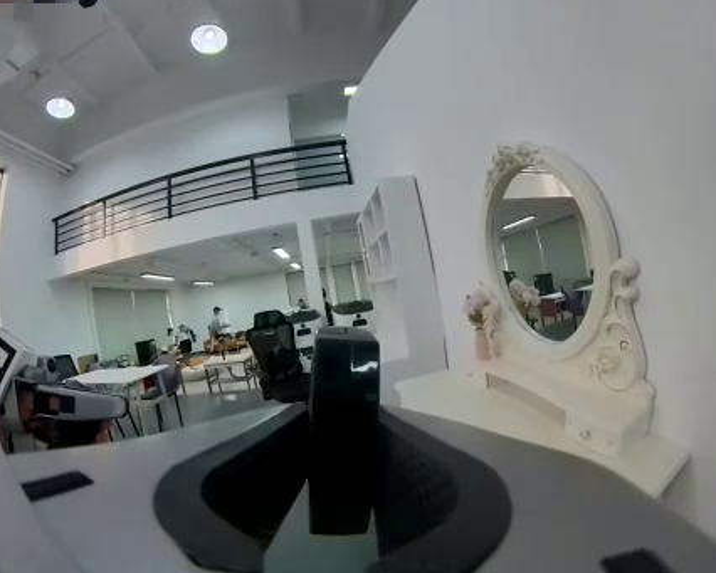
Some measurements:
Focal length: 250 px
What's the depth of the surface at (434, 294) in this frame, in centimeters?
Around 158.0 cm.

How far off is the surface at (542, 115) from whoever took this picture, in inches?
Around 22.3 in.

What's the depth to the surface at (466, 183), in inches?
Around 41.3 in.

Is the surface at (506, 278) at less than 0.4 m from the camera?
Nope.

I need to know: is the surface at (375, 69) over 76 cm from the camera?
Yep.

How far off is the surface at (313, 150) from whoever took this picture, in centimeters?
Around 379.1 cm.

